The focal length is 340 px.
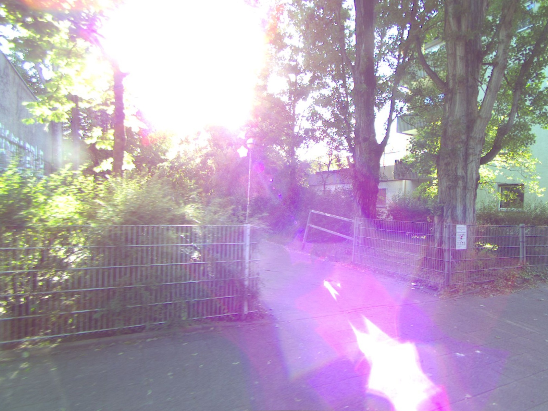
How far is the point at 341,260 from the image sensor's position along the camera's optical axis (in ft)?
26.3

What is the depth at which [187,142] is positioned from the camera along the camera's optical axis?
30.9 metres

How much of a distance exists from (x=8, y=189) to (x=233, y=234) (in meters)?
2.34

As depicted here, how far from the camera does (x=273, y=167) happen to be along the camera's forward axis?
17.5 meters

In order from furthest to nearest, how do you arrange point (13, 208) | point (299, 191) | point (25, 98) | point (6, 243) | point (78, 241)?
point (299, 191) > point (25, 98) > point (78, 241) > point (13, 208) > point (6, 243)

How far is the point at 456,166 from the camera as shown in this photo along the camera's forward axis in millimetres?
7344

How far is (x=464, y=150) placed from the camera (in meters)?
7.22

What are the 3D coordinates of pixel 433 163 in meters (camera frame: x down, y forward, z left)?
(-0.98, 7.93, -3.84)

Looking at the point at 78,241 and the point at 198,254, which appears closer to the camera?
the point at 78,241

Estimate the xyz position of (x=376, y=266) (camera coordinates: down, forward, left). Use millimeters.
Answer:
(1283, 7302, -2261)

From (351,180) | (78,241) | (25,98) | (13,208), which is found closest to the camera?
(13,208)

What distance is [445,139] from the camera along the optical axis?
295 inches

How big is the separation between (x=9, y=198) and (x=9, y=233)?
1.04ft

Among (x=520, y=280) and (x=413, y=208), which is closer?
(x=520, y=280)

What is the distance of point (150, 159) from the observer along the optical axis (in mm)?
47706

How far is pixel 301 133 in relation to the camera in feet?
40.2

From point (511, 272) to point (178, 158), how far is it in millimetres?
26696

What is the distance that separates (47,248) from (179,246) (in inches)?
59.2

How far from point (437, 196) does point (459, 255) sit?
1.42 metres

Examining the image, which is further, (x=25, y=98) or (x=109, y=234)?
(x=25, y=98)

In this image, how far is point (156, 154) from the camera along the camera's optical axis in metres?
44.5

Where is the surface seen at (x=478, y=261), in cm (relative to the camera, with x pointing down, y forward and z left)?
(107, 659, -411)

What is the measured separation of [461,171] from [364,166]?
355 centimetres
